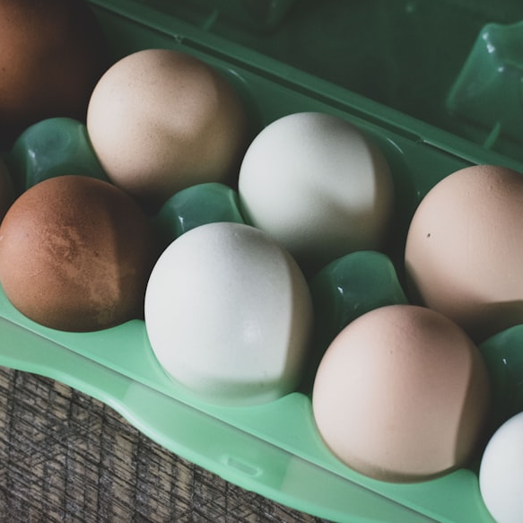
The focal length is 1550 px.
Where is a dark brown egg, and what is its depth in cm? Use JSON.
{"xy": [28, 54], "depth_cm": 45.7}
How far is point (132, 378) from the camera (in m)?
0.427
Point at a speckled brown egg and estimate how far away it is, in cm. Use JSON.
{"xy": [485, 249], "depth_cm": 41.4}
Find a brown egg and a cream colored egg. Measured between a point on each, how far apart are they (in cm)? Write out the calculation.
Brown egg: pixel (402, 395), depth ≈ 38.8 cm
Cream colored egg: pixel (230, 314), depth ≈ 40.1 cm
Offset across the image ≈ 4.8 cm
Depth offset = 40.1 − 38.8 = 1.3 cm
Straight-line distance = √(offset across the image² + depth offset²) = √(4.8² + 1.3²) = 5.0 cm
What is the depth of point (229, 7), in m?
0.539
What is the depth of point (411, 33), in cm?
53.4
